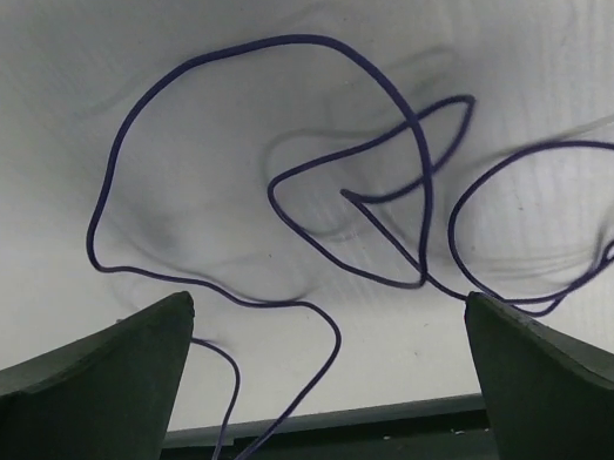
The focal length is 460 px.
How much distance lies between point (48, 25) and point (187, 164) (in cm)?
4.5

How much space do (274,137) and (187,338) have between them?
2.65 inches

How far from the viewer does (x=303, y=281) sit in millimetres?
165

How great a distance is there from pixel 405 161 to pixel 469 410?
162 mm

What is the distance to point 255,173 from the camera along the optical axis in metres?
0.134

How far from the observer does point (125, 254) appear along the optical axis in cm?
16.3

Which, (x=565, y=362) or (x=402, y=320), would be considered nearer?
(x=565, y=362)

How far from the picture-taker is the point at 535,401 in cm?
9.4

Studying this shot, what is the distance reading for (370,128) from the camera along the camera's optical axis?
0.120 metres

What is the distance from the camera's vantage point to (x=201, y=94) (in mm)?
118

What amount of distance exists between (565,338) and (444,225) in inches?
2.06

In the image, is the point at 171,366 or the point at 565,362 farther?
the point at 171,366

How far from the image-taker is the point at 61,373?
0.268 feet

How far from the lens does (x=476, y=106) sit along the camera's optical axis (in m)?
0.112

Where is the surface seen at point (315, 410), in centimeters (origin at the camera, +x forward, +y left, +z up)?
(23.9, -0.4, -9.5)

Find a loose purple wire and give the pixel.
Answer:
(305, 38)

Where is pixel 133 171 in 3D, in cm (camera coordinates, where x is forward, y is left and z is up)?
(13.7, 5.1, 1.7)

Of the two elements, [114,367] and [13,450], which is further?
[114,367]
